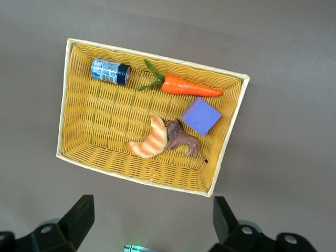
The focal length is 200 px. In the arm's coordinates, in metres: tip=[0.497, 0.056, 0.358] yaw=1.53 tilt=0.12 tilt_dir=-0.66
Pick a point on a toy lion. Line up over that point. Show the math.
Toy lion: pixel (181, 140)
Where the gripper would land: (173, 122)
Gap right in the picture ≈ 0.021 m
Gap up in the picture ≈ -0.045 m
Picture right, in the arm's axes = (cos(yaw), sin(yaw)) = (cos(1.53), sin(1.53)) = (0.041, 0.999)
Picture up, in the arm's axes = (-sin(yaw), cos(yaw)) = (-0.999, 0.041)
Move = gap right * picture right + gap up * picture up = 0.021 * (0.041, 0.999) + (-0.045) * (-0.999, 0.041) = (0.046, 0.019) m
Goal = tip + move = (0.497, 0.056) + (0.046, 0.019) = (0.543, 0.075) m
Distance to move = sqrt(0.046^2 + 0.019^2) = 0.050 m
Lined up to begin with (within 0.02 m)? 0.050 >= 0.02, so no
